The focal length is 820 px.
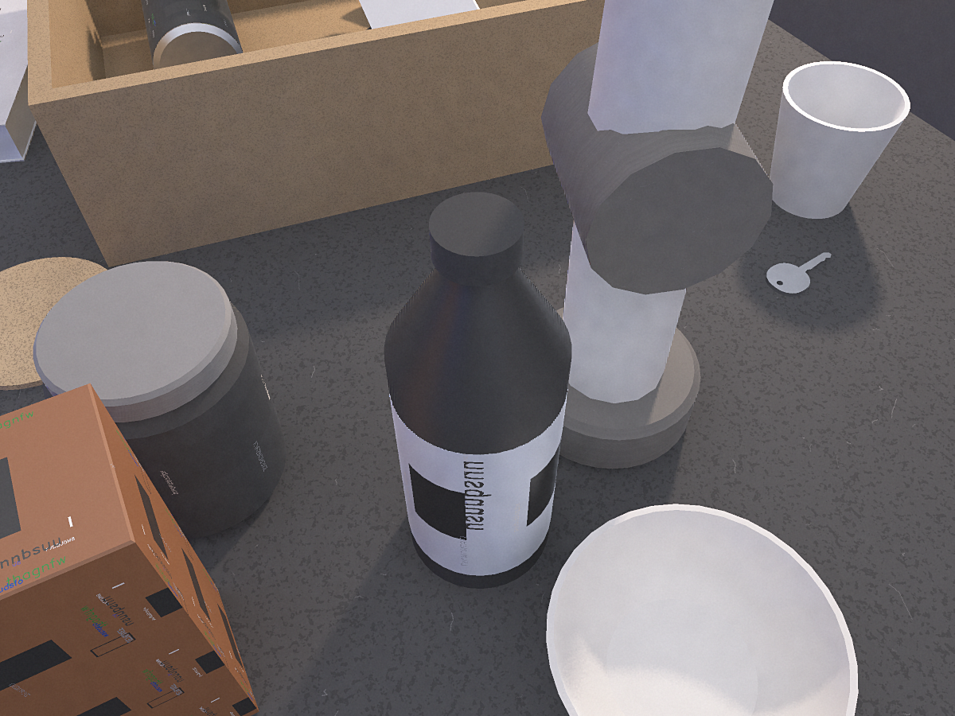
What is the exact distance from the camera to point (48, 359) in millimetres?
332

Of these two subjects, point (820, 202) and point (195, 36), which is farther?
point (195, 36)

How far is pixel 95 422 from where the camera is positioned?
25.3 centimetres

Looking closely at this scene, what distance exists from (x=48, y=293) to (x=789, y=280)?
1.511 feet

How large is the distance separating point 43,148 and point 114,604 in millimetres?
478

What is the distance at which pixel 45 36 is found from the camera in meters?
0.478

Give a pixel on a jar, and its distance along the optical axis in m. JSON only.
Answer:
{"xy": [172, 386], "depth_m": 0.325}

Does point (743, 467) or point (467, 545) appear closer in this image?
point (467, 545)

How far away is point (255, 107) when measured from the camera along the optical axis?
0.479 meters

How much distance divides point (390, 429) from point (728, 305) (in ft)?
0.725

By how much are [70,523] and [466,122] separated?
38.2 centimetres

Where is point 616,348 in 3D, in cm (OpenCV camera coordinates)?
(6.5, -0.5, 38.1)

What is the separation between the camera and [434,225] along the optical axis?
25.6cm

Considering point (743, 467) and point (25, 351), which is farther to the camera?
point (25, 351)

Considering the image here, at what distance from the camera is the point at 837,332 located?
0.488m

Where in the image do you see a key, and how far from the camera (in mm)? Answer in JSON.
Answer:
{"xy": [793, 276], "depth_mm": 514}

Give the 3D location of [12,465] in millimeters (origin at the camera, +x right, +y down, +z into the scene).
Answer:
(-139, 32, 244)

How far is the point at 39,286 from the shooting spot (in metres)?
0.512

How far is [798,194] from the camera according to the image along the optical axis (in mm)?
539
